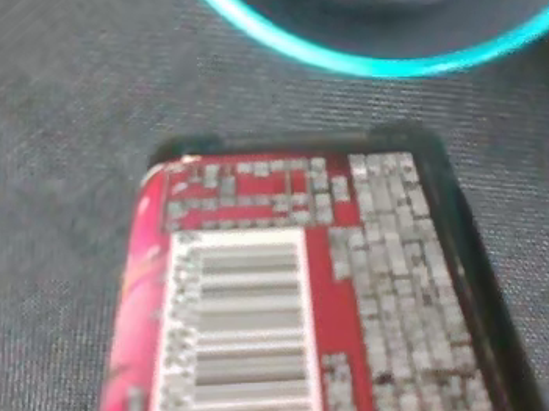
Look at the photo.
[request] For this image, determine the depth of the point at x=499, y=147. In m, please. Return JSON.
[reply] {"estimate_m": 0.283}
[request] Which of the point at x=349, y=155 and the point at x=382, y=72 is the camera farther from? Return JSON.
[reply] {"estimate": "point at x=382, y=72"}
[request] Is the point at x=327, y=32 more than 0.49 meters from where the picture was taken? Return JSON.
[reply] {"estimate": false}
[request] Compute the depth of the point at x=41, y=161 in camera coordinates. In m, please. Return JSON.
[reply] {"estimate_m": 0.288}
